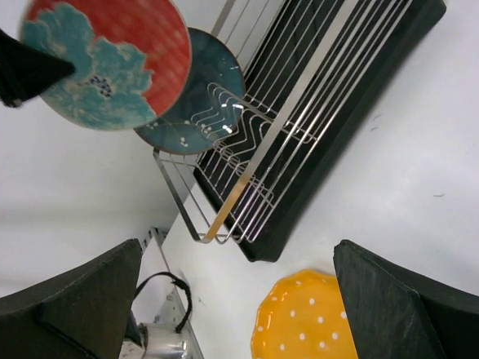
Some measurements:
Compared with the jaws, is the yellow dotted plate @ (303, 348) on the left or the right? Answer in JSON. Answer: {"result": "right"}
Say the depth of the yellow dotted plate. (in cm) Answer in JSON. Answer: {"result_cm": 40.2}
